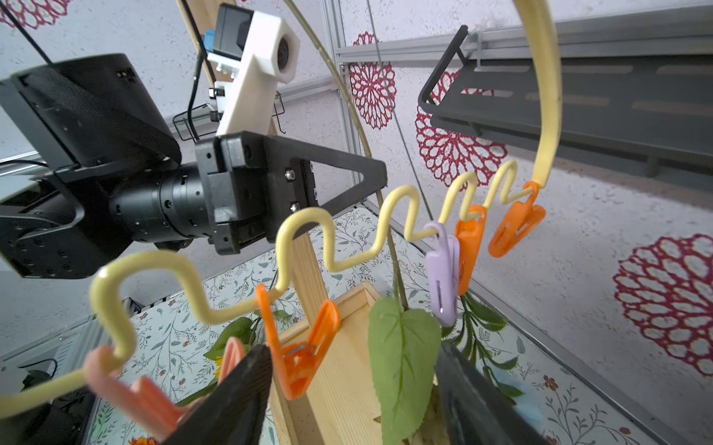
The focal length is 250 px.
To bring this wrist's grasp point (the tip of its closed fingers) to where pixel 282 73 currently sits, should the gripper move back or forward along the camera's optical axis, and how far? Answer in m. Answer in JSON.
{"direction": "forward", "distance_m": 0.075}

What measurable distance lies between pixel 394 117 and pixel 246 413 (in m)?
0.610

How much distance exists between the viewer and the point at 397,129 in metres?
0.606

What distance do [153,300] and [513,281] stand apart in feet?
3.030

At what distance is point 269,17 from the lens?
15.3 centimetres

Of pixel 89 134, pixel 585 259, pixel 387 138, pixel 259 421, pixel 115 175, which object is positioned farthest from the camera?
pixel 387 138

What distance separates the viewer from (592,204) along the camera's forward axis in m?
0.326

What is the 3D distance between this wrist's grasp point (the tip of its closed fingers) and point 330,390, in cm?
38.6

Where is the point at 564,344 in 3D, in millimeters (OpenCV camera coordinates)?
(369, 207, 435)

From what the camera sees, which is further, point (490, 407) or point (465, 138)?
point (465, 138)

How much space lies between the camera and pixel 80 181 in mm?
160

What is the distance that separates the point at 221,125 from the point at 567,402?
0.532 meters

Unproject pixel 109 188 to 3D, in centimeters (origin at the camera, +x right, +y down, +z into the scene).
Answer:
(-17.0, -1.9, 17.3)

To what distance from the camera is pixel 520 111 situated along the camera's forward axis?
0.281m

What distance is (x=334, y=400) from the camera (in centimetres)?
40.2

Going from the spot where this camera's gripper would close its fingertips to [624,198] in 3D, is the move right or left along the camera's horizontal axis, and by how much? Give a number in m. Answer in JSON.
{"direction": "right", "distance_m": 0.322}

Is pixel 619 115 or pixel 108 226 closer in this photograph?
pixel 108 226

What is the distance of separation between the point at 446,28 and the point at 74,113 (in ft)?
1.513

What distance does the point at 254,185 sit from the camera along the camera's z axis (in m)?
0.149

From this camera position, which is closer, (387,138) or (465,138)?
(465,138)

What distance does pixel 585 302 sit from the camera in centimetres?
38.1

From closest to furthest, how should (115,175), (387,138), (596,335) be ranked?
(115,175)
(596,335)
(387,138)

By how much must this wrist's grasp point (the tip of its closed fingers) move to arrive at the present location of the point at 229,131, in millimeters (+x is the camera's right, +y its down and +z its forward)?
(-81, -103, 66)

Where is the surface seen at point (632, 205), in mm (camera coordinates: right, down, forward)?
(328, -14, 293)

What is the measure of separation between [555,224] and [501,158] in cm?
12.2

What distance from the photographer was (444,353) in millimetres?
90

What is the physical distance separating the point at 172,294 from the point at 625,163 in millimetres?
958
